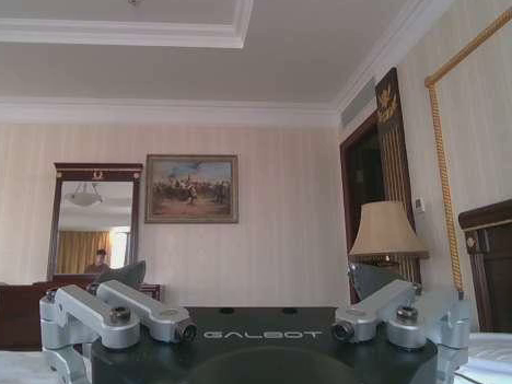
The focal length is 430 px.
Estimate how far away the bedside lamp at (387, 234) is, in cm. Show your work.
True size ≈ 32.5 cm
Opposite edges: (387, 201), (387, 259)
Apparent size = 259 - 201 = 58 px
Depth = focal length * true size / apparent size = 430 * 32.5 / 58 = 240.9 cm
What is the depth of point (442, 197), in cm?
224.9
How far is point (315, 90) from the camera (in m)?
3.671
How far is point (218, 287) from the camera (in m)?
3.509
